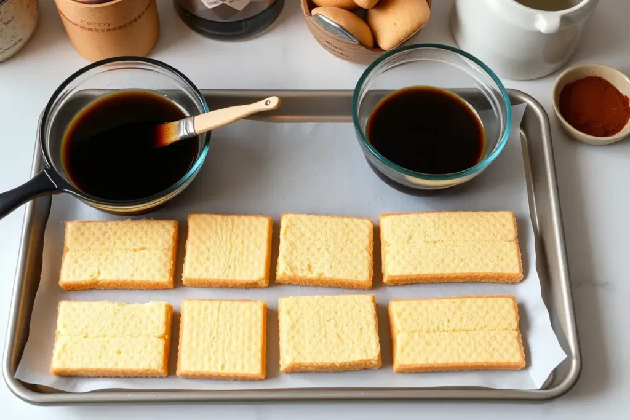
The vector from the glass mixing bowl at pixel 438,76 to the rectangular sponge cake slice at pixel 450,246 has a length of 14.2 cm.
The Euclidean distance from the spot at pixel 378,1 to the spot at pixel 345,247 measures 19.8 cm.
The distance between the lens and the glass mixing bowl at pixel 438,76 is 76.7 cm.
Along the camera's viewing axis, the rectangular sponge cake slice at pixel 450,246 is 72.3 cm out.
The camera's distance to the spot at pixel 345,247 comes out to 72.2 cm.
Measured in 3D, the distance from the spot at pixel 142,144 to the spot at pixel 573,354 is 35.6 cm.
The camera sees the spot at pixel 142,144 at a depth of 72.2 cm.
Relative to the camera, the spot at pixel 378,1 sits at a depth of 75.4 cm.
